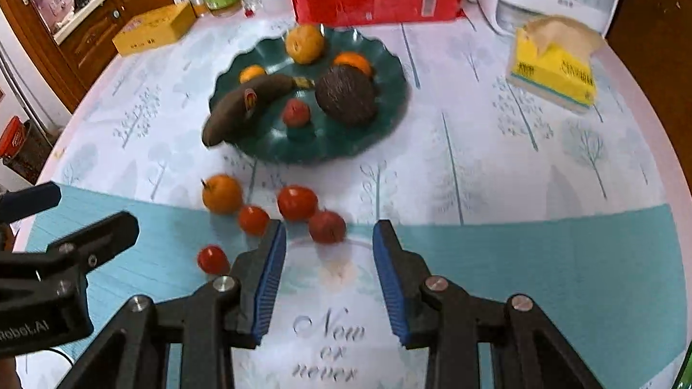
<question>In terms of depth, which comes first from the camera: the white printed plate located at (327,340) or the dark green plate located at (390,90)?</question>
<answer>white printed plate</answer>
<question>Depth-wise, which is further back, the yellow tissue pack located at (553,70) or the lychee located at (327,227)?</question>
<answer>yellow tissue pack</answer>
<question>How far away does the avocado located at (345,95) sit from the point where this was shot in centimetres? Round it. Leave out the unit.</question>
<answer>29</answer>
